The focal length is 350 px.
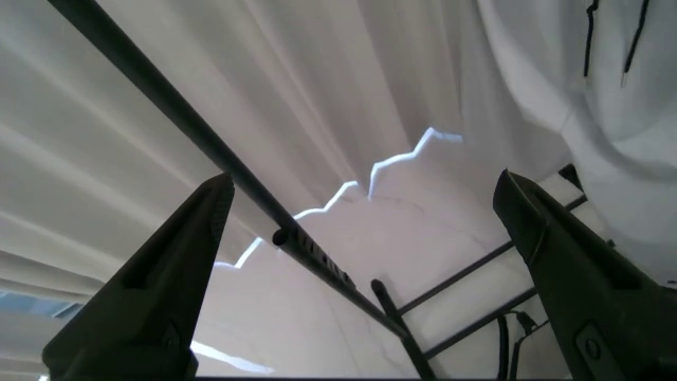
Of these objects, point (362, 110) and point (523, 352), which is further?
point (362, 110)

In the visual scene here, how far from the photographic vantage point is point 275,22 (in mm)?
835

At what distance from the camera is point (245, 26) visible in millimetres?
817

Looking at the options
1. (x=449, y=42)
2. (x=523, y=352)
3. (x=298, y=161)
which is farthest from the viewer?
(x=298, y=161)

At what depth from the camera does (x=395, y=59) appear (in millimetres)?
1028

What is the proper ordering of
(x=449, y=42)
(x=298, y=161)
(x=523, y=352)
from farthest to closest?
(x=298, y=161) > (x=449, y=42) > (x=523, y=352)

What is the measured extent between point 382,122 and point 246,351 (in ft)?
2.983

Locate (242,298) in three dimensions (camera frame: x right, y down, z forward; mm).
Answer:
(-345, 397, 1268)

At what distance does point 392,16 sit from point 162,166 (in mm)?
776

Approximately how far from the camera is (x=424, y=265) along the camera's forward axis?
1.087m

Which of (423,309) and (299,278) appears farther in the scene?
(299,278)

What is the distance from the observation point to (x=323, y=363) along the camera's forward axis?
41.10 inches

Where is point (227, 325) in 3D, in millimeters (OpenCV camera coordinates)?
(-389, 482, 1231)

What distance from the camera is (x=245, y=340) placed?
3.863 feet

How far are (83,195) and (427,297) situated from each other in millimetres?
1033

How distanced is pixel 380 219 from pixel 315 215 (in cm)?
26.6

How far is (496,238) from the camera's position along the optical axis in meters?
1.046

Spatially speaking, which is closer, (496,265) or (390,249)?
(496,265)

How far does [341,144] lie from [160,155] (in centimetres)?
55.7

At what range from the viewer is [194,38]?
0.792m

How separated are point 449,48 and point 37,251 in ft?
4.564

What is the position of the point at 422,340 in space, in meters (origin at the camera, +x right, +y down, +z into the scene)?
(0.248, 0.425, 0.977)

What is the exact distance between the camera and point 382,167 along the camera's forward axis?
1343 millimetres
